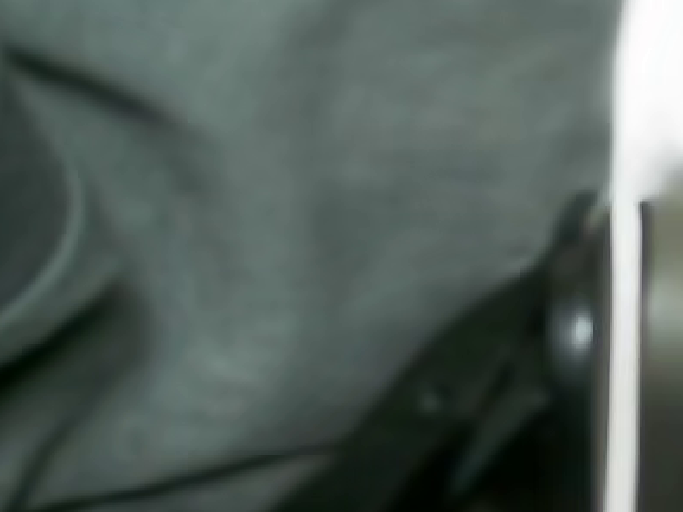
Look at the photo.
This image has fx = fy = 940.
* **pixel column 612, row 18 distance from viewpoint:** 19 centimeters
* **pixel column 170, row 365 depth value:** 18 centimeters
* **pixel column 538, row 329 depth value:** 10 centimeters
